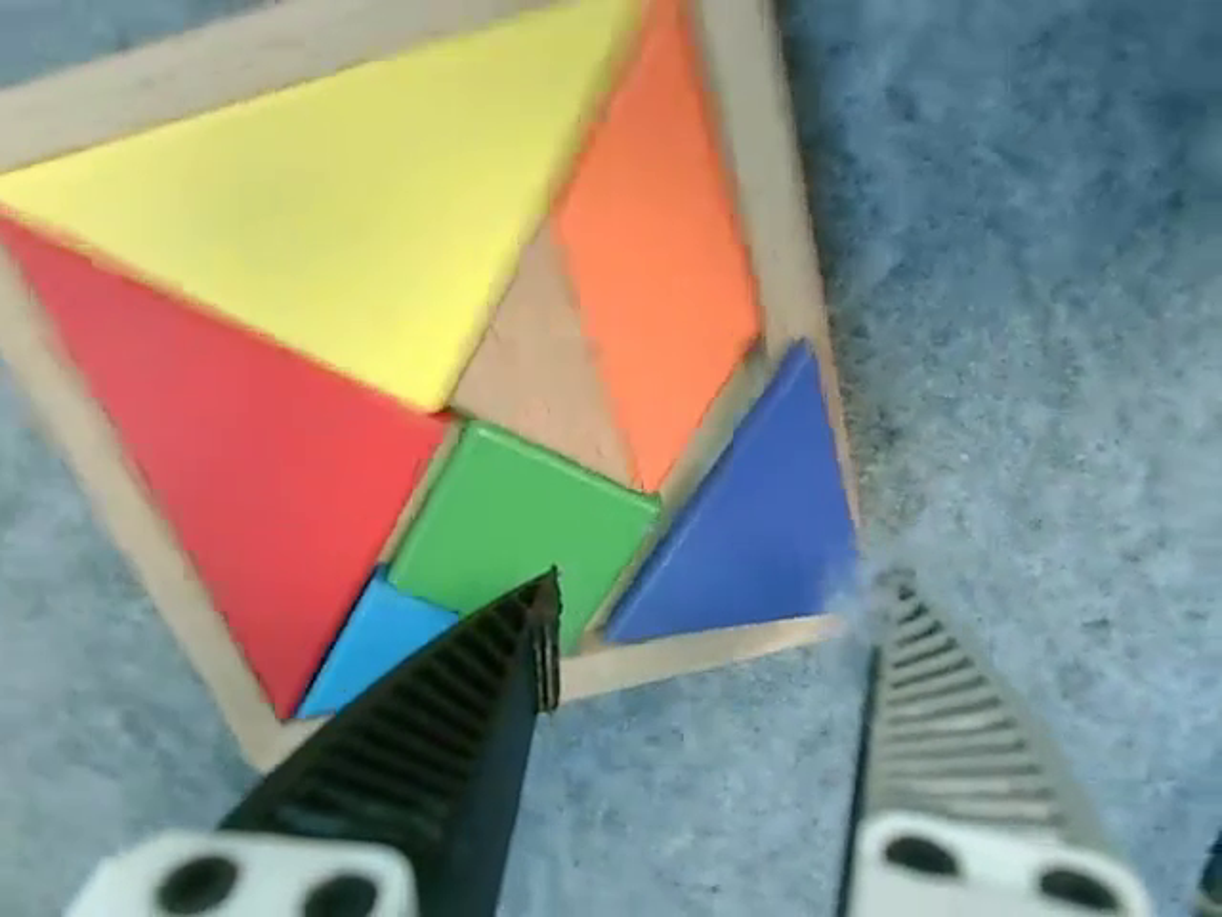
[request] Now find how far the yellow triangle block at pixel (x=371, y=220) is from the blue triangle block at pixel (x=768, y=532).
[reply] About 3.2 inches
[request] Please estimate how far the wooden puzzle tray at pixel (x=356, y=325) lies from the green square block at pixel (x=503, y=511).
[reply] About 1.5 inches
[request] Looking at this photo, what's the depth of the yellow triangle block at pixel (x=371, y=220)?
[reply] About 4.7 inches
